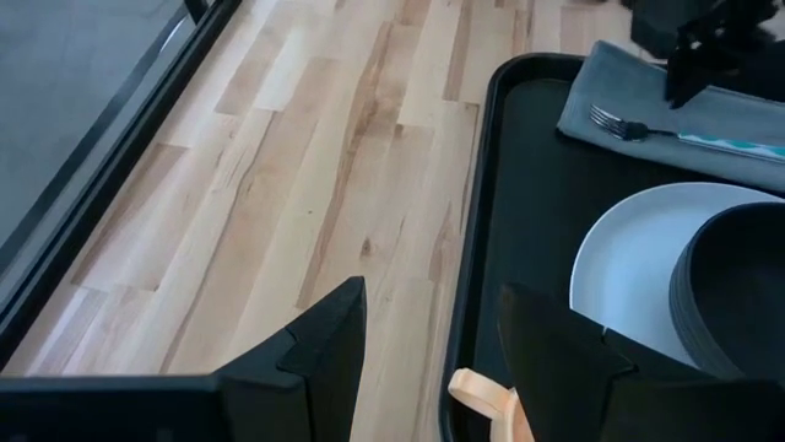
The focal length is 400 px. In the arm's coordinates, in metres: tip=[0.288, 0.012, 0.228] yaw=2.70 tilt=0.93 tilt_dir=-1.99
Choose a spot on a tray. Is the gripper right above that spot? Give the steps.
Tray: at (552, 179)
Where the gripper would land: (421, 416)
Offset right in the image ≈ 0.139 m
Offset up in the image ≈ 0.213 m
Image right, in the arm's axes = (cos(yaw), sin(yaw)) = (cos(2.70), sin(2.70)) = (-0.904, 0.427)
Image up, in the arm's axes = (-sin(yaw), cos(yaw)) = (-0.427, -0.904)
Move = offset right × image right + offset up × image up = 0.139 × (-0.904, 0.427) + 0.213 × (-0.427, -0.904) = (-0.217, -0.133) m
Goal = tip + move = (0.288, 0.012) + (-0.217, -0.133) = (0.071, -0.121) m
Distance to move = √((-0.217)² + (-0.133)²) = 0.255 m
Lined up (within 0.02 m)? 0.255 ≥ 0.02, so no
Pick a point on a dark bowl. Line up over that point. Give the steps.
Dark bowl: at (729, 271)
Where the gripper would land: (421, 416)
Offset right in the image ≈ 0.249 m
Offset up in the image ≈ 0.097 m
Image right, in the arm's axes = (cos(yaw), sin(yaw)) = (cos(2.70), sin(2.70)) = (-0.904, 0.427)
Image up, in the arm's axes = (-sin(yaw), cos(yaw)) = (-0.427, -0.904)
Move = offset right × image right + offset up × image up = 0.249 × (-0.904, 0.427) + 0.097 × (-0.427, -0.904) = (-0.267, 0.019) m
Goal = tip + move = (0.288, 0.012) + (-0.267, 0.019) = (0.021, 0.031) m
Distance to move = √((-0.267)² + 0.019²) = 0.268 m
Lined up already (within 0.02 m)? 0.268 ≥ 0.02, so no
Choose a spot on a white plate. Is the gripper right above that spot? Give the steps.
White plate: at (635, 240)
Where the gripper would land: (421, 416)
Offset right in the image ≈ 0.195 m
Offset up in the image ≈ 0.138 m
Image right, in the arm's axes = (cos(yaw), sin(yaw)) = (cos(2.70), sin(2.70)) = (-0.904, 0.427)
Image up, in the arm's axes = (-sin(yaw), cos(yaw)) = (-0.427, -0.904)
Move = offset right × image right + offset up × image up = 0.195 × (-0.904, 0.427) + 0.138 × (-0.427, -0.904) = (-0.235, -0.041) m
Goal = tip + move = (0.288, 0.012) + (-0.235, -0.041) = (0.053, -0.029) m
Distance to move = √((-0.235)² + (-0.041)²) = 0.239 m
Lined up (within 0.02 m)? 0.239 ≥ 0.02, so no
